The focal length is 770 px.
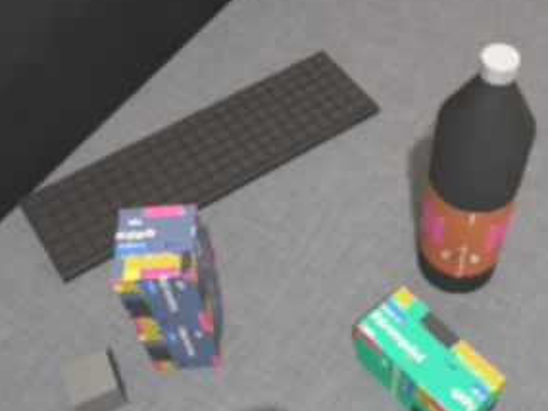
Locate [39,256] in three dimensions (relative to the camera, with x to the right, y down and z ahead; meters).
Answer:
(-0.262, 0.057, 0.899)

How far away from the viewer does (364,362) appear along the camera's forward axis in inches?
30.61

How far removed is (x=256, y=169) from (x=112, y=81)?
337mm

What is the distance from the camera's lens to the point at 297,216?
0.90m

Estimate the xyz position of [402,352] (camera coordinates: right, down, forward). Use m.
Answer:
(0.120, 0.137, 0.709)

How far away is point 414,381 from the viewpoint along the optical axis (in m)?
0.69

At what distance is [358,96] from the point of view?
986 mm

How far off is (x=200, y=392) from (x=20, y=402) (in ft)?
0.59

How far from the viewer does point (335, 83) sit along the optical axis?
1004 mm

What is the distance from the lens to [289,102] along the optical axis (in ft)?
3.23

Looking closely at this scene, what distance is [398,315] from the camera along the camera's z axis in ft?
2.40

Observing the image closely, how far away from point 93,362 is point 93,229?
0.18m

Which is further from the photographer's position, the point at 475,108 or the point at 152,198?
the point at 152,198

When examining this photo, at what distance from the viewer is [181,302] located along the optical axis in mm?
688

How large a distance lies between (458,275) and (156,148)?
399mm
